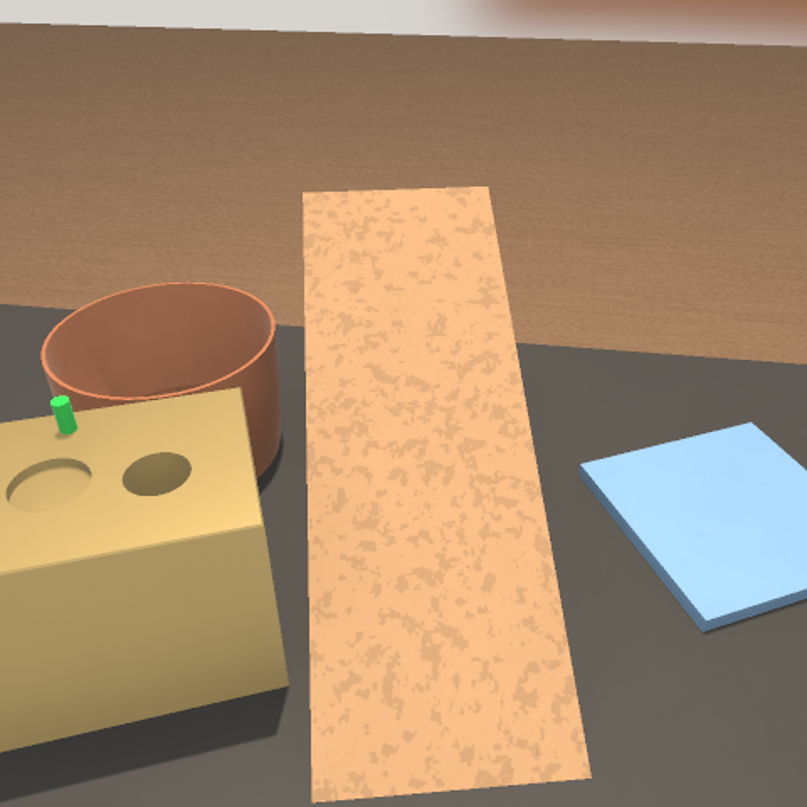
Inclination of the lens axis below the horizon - 36°
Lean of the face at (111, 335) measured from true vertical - 2°
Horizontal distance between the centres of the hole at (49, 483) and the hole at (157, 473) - 28 millimeters
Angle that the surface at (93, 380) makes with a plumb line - 4°
